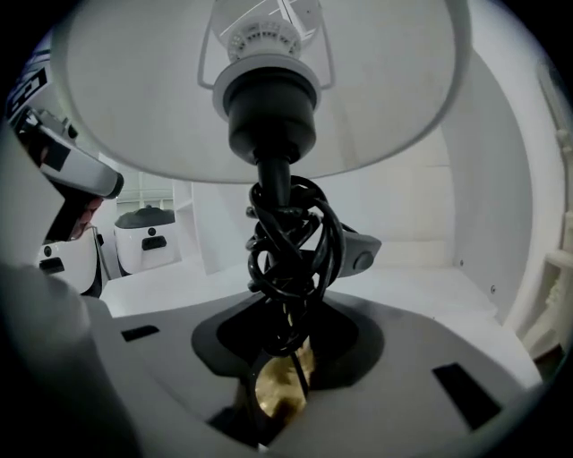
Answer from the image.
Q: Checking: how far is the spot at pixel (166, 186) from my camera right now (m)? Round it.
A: The spot at pixel (166, 186) sits about 4.17 metres away.
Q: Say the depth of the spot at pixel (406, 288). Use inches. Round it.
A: The depth is 10 inches.
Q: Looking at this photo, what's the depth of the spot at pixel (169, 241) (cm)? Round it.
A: Roughly 81 centimetres.
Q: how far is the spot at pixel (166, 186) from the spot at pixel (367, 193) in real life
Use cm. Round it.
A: They're about 645 centimetres apart.
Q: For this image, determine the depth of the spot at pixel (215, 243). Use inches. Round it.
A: Looks like 18 inches.
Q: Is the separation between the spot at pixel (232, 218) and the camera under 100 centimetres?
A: Yes
